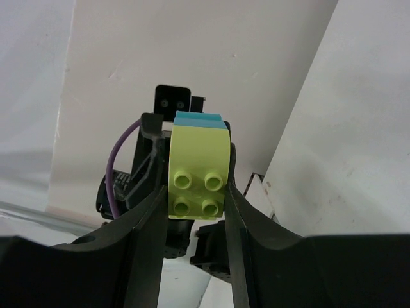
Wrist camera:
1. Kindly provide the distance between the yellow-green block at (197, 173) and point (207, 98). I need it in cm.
53.6 cm
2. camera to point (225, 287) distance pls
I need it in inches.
27.2 in
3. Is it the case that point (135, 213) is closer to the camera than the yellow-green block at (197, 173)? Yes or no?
yes
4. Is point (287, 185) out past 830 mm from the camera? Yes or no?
no
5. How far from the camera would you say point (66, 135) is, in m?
0.661 m
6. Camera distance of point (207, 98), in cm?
64.7 cm
